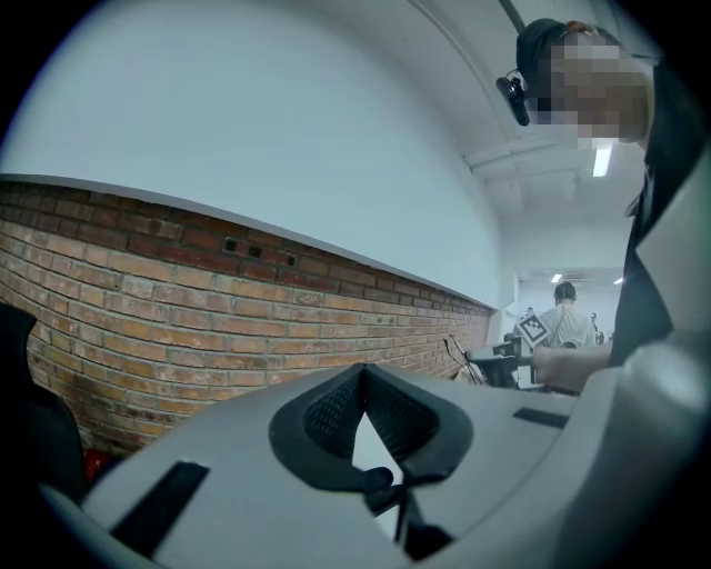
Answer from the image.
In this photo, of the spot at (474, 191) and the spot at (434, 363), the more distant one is the spot at (474, 191).
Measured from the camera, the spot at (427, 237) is 78.8 centimetres away.
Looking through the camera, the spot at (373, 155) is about 57.4 centimetres away.
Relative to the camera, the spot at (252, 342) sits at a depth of 46.6 centimetres.
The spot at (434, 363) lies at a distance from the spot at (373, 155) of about 138.5 centimetres.
